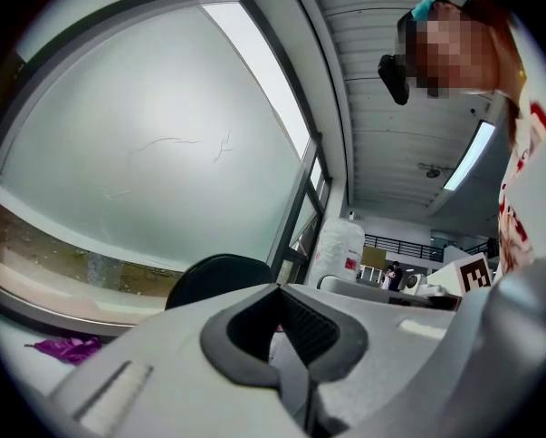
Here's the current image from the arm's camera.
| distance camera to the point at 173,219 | 520 millimeters |
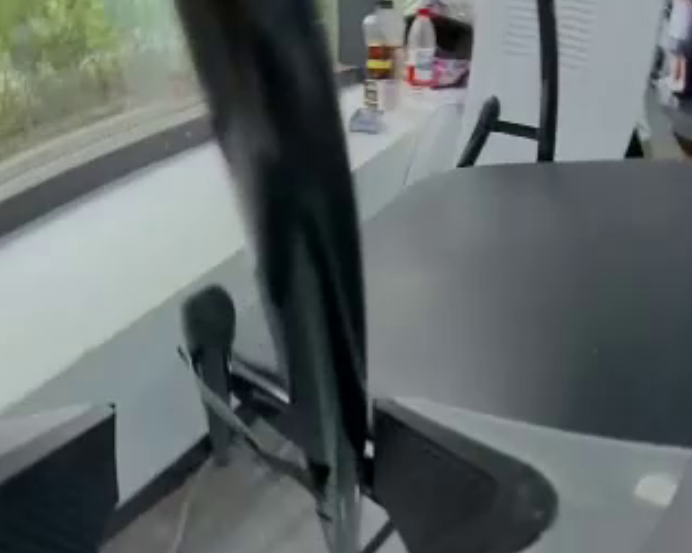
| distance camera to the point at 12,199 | 287 millimeters |
